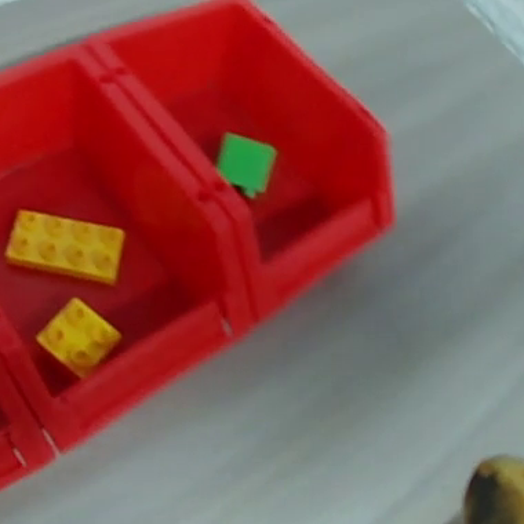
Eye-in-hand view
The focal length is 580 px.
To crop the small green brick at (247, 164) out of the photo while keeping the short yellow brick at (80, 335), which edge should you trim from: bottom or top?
top
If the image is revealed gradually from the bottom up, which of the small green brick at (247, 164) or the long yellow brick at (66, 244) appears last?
the small green brick
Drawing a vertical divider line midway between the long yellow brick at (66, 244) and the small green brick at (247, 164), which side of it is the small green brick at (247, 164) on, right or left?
right
